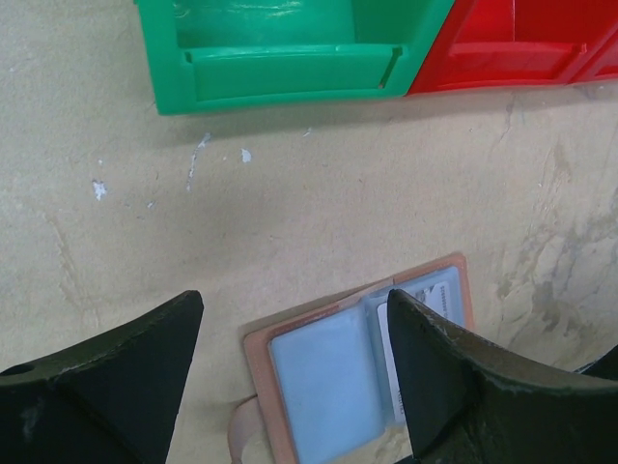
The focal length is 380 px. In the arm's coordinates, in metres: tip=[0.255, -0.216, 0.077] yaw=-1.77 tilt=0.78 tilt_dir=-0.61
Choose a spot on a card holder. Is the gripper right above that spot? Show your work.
Card holder: at (321, 364)
Going straight down, the gripper lands at: (254, 266)
Offset right in the picture: about 0.036 m
Offset up in the picture: about -0.058 m
Picture right, in the arm's axes = (cos(yaw), sin(yaw)) = (cos(-1.77), sin(-1.77)) = (-0.198, -0.980)
Picture up, in the arm's axes = (-sin(yaw), cos(yaw)) = (0.980, -0.198)
Move = offset right * picture right + offset up * picture up = 0.036 * (-0.198, -0.980) + (-0.058) * (0.980, -0.198) = (-0.064, -0.024) m
New position = tip + move = (0.255, -0.216) + (-0.064, -0.024) = (0.191, -0.240) m
Distance to move = sqrt((-0.064)^2 + (-0.024)^2) = 0.068 m
Lined up (within 0.02 m)? 0.068 >= 0.02, so no
